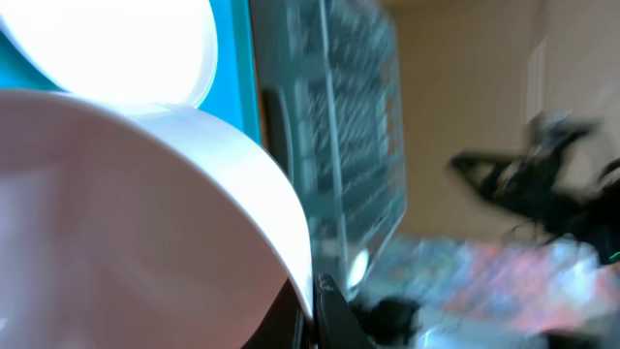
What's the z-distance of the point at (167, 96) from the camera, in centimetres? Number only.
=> 28.7
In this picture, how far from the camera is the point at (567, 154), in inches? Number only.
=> 13.1
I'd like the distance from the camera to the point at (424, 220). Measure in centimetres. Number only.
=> 102.9
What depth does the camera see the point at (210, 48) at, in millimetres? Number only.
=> 323
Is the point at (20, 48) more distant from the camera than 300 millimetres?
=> no
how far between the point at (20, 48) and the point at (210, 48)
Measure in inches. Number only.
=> 6.4
